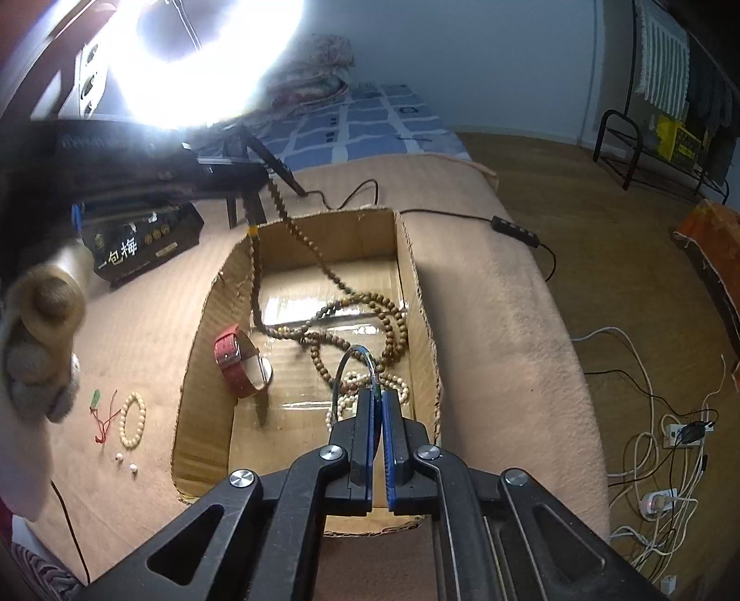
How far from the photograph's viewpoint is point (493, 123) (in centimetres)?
134.0

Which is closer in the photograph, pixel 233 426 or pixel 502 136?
pixel 233 426

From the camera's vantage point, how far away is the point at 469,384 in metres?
0.217

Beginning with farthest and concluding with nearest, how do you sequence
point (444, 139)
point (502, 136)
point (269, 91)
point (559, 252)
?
point (502, 136) → point (269, 91) → point (559, 252) → point (444, 139)

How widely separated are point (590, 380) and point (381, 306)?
570 millimetres

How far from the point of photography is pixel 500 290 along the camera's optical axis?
27.3cm

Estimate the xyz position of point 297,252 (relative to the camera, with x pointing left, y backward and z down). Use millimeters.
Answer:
(79, -304, -54)

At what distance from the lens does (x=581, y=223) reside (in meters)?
0.819

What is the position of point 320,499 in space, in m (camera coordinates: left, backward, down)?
(0.013, -0.058, 0.049)

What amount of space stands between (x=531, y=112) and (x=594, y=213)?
2.842 ft

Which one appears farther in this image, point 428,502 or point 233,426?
point 233,426

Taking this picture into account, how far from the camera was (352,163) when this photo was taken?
0.487 meters

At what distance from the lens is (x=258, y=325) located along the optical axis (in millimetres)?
272

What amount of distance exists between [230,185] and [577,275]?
87.7cm

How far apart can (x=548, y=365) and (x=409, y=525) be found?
18.5 centimetres

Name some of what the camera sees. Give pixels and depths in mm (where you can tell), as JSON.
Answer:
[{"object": "brown bead strand", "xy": [324, 263]}, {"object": "tan blanket", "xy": [486, 296], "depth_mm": 269}, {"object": "cardboard box", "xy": [419, 287]}, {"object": "upright thin bangle", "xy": [354, 358]}]

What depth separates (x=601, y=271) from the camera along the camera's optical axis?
0.674 meters

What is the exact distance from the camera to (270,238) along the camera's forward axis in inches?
11.39
